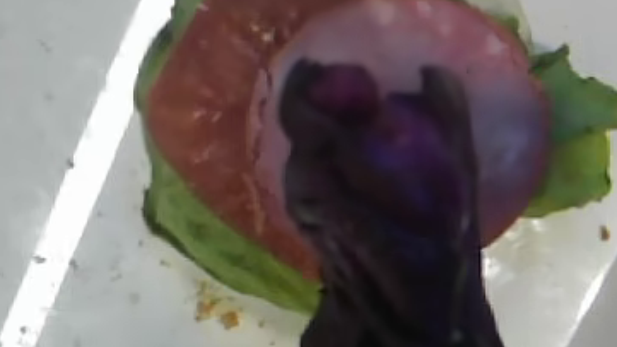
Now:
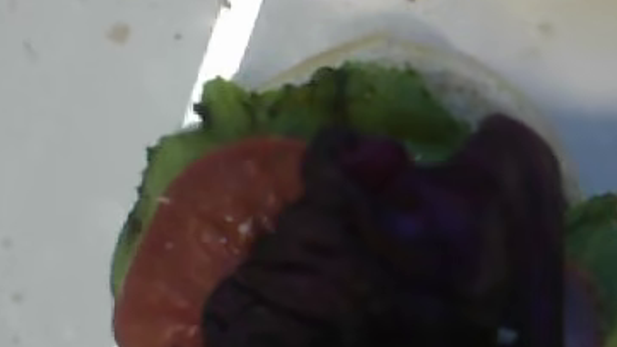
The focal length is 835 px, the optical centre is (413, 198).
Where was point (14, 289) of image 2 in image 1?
[45, 90]
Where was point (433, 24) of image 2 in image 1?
out of view
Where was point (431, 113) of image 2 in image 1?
out of view
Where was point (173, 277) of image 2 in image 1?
[204, 71]
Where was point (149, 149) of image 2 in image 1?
out of view
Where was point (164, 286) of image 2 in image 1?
[195, 78]
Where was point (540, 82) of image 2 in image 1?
out of view
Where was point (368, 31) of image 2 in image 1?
out of view
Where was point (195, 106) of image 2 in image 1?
out of view
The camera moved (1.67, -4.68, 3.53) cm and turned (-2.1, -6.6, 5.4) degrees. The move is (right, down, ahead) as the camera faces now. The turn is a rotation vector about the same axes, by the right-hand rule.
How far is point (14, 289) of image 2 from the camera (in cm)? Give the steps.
Match in image 1: (45, 90)
Lens distortion: small
With the camera's turn undone = (45, 90) rotated by (2.1, 6.6, -5.4) degrees = (144, 93)
Shift in y = 93 - 289 = -196 px
Pixels from centre = 93 - 198 = -105 px
Depth = (focal length * move down - pixels from centre * move ahead) / shift = (835 * (-4.68) - (-105) * 3.53) / (-196) = (-3907.8 - (-370.65)) / (-196) = -3537.15 / (-196) = 18.0 cm
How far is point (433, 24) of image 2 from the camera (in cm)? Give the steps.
Match in image 1: out of view, so can't triangulate
Depth by eye ≈ 17.3 cm
